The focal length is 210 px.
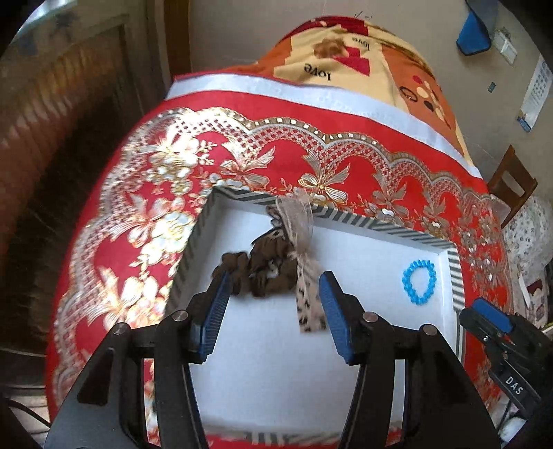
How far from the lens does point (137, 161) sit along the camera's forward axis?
0.835ft

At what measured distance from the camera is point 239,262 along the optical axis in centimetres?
18.6

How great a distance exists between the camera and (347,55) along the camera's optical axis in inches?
13.09

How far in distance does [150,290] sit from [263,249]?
12.5 centimetres

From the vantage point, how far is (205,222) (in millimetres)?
203

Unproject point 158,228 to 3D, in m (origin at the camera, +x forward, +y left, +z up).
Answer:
(0.217, 0.130, -0.002)

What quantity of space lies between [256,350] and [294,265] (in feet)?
0.29

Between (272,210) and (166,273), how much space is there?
0.417 ft

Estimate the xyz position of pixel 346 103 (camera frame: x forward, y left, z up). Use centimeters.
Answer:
(29.1, -11.8, 20.0)

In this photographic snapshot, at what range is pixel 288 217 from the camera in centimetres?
19.3

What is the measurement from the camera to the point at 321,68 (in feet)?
0.98

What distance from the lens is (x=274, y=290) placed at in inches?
7.21

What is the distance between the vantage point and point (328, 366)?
170mm

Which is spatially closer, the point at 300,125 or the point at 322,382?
the point at 322,382

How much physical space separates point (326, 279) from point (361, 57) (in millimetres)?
477

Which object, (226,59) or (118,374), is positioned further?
(226,59)

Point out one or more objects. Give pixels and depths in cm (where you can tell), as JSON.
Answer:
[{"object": "sheer leopard ribbon", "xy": [277, 269], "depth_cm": 19.4}, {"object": "wooden chair", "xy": [512, 183]}, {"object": "blue bead bracelet", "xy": [419, 282]}, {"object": "orange blanket", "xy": [363, 69], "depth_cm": 30.5}]

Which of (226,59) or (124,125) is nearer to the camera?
(124,125)
